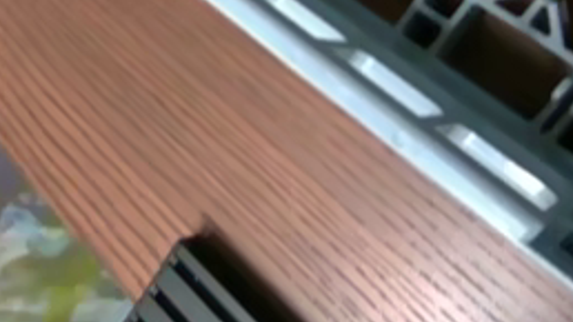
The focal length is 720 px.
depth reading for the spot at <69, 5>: 16 inches.
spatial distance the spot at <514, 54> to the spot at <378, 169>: 3 inches.
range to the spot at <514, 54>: 11 inches.
